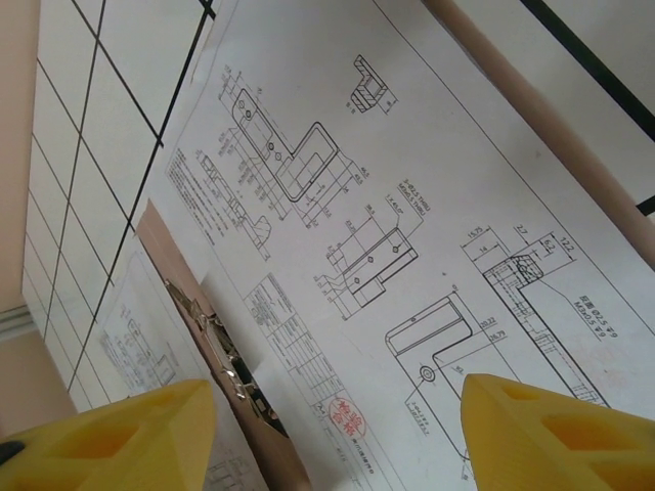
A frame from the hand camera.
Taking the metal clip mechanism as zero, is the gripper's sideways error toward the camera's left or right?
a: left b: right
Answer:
b
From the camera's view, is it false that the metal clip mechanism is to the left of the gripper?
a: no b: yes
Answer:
a
